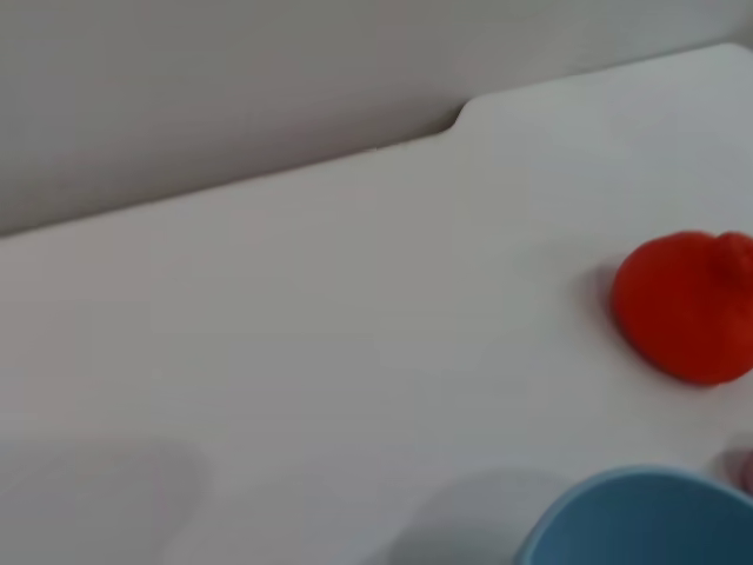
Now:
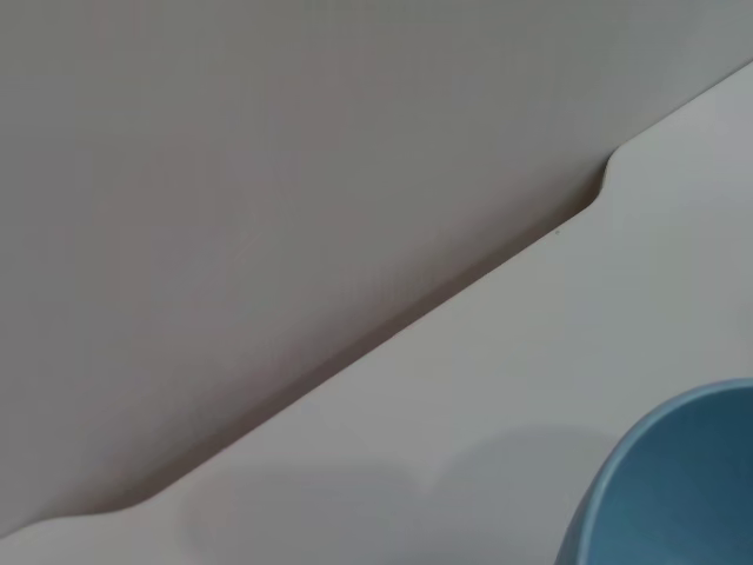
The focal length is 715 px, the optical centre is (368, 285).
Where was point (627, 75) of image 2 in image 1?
[499, 23]
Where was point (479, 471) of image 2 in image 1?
[280, 327]
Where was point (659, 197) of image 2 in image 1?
[498, 150]
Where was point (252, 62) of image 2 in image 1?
out of view
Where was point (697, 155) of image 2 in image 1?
[537, 128]
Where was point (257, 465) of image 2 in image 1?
[41, 270]
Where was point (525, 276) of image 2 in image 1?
[366, 178]
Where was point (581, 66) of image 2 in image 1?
out of view
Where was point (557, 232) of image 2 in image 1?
[403, 151]
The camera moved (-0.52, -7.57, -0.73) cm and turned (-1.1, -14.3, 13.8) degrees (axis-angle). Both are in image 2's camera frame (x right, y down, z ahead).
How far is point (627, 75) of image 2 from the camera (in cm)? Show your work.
Match in image 1: (499, 23)
Lens distortion: small
With the camera's turn undone = (499, 23) rotated by (1.1, 14.3, -13.8) degrees = (620, -60)
Shift in y = -60 - 75 = -135 px
Pixels from centre = -60 - 285 = -345 px
Depth = (focal length * move down - pixels from centre * move ahead) / shift = (715 * (-7.57) - (-345) * (-0.73)) / (-135) = (-5412.55 - 251.85) / (-135) = -5664.4 / (-135) = 42.0 cm
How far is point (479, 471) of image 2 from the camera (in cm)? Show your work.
Match in image 1: (280, 327)
Lens distortion: small
With the camera's turn undone = (280, 327) rotated by (1.1, 14.3, -13.8) degrees = (469, 312)
Shift in y = 312 - 471 = -159 px
Pixels from centre = 312 - 285 = 27 px
Depth = (focal length * move down - pixels from centre * move ahead) / shift = (715 * (-7.57) - 27 * (-0.73)) / (-159) = (-5412.55 - (-19.71)) / (-159) = -5392.84 / (-159) = 33.9 cm
